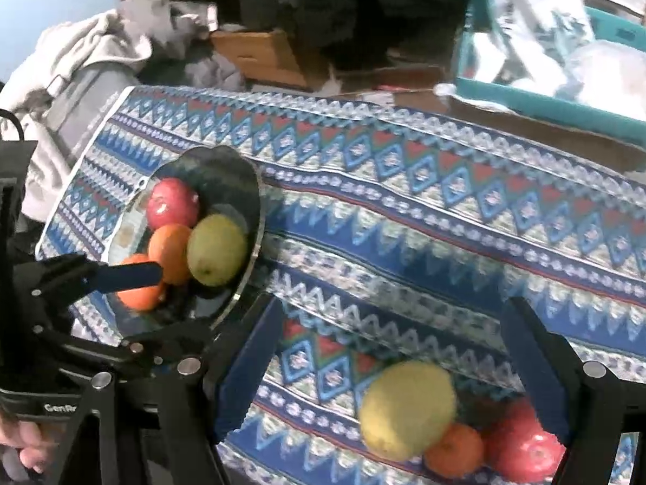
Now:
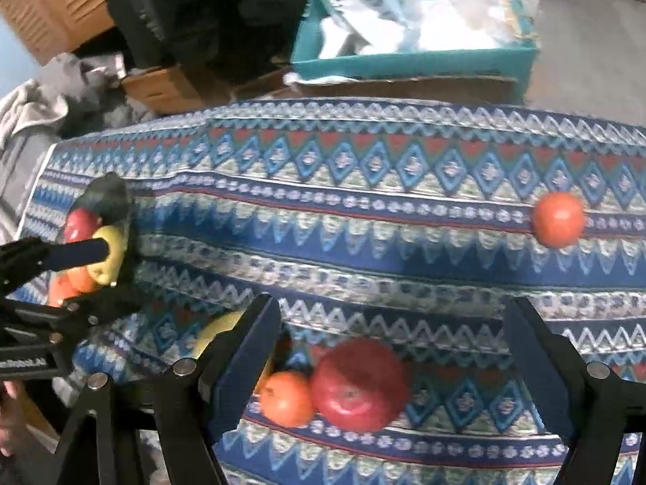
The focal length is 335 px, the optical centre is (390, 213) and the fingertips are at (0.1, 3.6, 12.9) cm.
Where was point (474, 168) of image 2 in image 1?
[636, 247]
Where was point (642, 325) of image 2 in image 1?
out of view
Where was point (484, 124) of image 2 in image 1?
out of view
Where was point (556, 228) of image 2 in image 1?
out of view
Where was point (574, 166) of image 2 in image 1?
out of view
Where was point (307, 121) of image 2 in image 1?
[495, 157]
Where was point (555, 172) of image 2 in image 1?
out of view
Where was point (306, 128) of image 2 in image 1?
[493, 164]
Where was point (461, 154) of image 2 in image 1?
[629, 230]
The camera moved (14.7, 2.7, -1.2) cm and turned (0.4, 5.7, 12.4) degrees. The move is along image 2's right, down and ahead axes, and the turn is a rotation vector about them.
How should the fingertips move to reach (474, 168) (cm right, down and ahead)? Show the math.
Same point in image 1: (636, 247)
Lens distortion: too large to triangulate
Depth by eye: about 31.0 cm
Right of the camera: about 8.0 cm
Down from the camera: about -4.2 cm
Offset = (right, down, depth) - fingertips = (8.0, -4.2, 31.0) - (0.1, 3.6, 12.9) = (7.9, -7.8, 18.1) cm
Between the fingers? no
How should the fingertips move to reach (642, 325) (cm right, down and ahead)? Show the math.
Same point in image 1: out of view, so can't triangulate
Depth by eye: about 22.4 cm
Right of the camera: about 22.6 cm
Down from the camera: about 10.1 cm
Offset = (right, down, depth) - fingertips = (22.6, 10.1, 22.4) - (0.1, 3.6, 12.9) = (22.5, 6.5, 9.5) cm
Between the fingers? no
